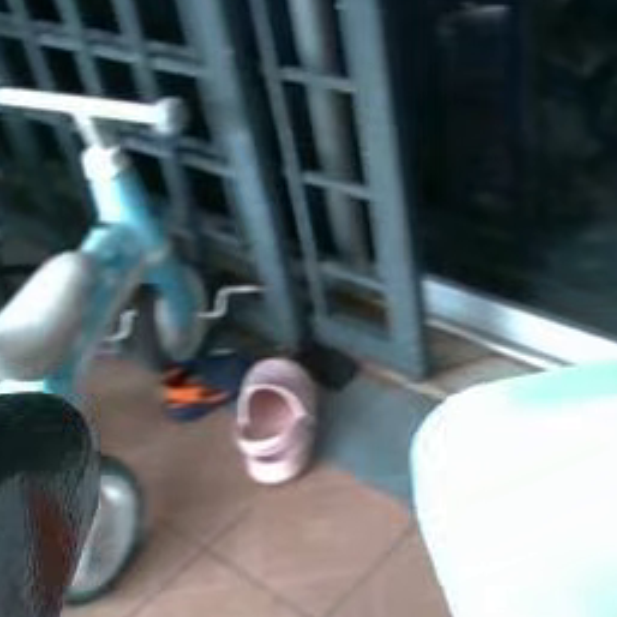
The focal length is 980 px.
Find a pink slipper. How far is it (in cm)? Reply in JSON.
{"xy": [274, 411], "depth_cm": 123.9}
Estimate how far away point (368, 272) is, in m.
1.229
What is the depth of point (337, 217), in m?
1.210
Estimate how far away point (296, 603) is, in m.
1.082
